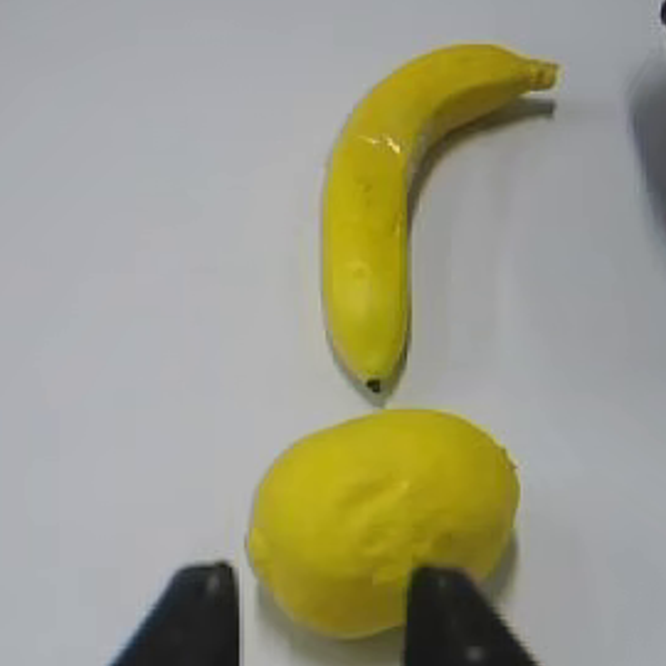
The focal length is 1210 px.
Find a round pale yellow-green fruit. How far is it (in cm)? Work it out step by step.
Position in the image: (386, 521)
Edges: (260, 584), (501, 449)
Size in the image = √((501 - 260)² + (584 - 449)²) = 276 px
True size ≈ 8.4 cm
Distance = focal length · true size / size in the image = 1210 · 8.4 / 276 = 36.8 cm
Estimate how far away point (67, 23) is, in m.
0.602
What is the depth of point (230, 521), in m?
0.410
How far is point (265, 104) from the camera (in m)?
0.556
